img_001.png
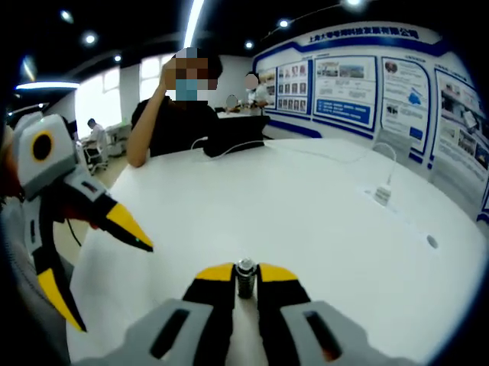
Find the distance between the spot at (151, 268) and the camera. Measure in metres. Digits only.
0.151
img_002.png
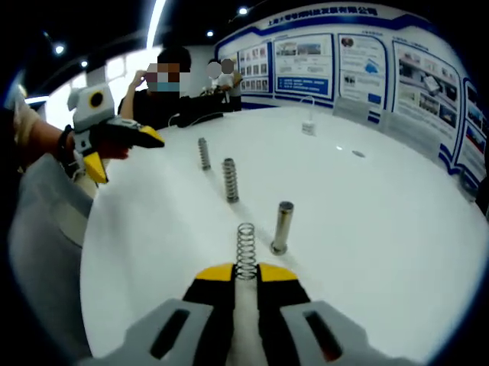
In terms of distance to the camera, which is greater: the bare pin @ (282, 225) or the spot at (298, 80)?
spot at (298, 80)
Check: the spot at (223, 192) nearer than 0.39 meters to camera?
yep
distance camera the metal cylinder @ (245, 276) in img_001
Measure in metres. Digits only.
0.108
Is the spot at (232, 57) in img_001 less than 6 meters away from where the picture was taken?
yep
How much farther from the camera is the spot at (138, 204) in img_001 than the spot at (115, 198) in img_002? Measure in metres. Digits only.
0.044
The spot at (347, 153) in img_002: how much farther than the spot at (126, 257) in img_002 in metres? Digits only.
0.206
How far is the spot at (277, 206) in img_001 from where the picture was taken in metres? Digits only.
0.265
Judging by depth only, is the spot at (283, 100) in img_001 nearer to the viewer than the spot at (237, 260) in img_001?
nope
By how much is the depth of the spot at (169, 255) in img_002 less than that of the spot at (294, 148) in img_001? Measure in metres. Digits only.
0.442
